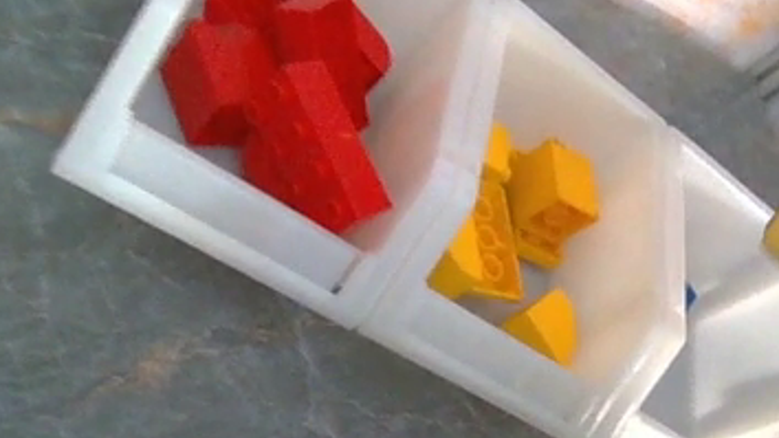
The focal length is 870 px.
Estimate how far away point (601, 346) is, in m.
0.40
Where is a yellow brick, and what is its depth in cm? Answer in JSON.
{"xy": [546, 324], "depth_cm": 40.2}
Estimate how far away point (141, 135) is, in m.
0.29
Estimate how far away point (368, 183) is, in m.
0.33
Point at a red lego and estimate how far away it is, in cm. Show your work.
Pixel: (218, 69)
Opposite edges: (216, 25), (216, 144)
Size in the image = 144 - 25 = 119 px
Physical size ≈ 4.7 cm
Depth = focal length * physical size / size in the image = 870 * 4.7 / 119 = 34.4 cm
